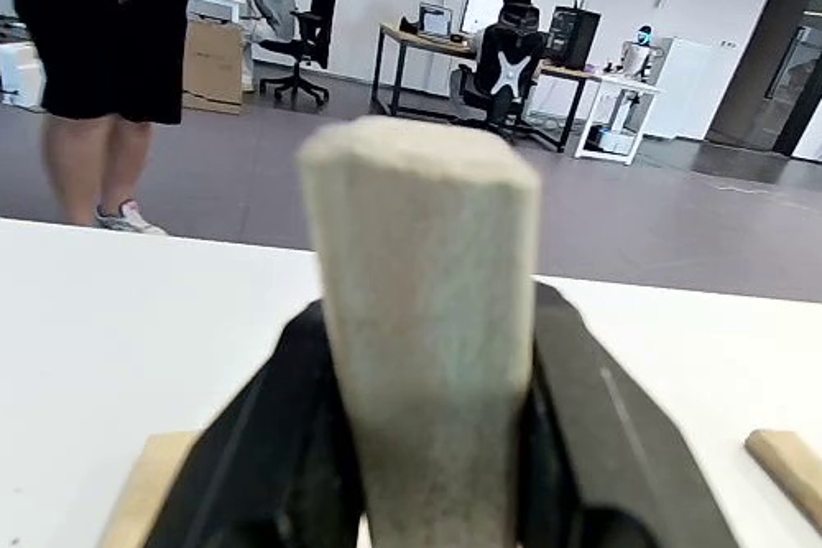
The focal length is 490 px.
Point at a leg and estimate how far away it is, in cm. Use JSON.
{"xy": [424, 346], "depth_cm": 5.9}
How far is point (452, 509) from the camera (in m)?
0.070
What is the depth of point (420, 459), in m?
0.066
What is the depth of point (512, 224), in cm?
5.5
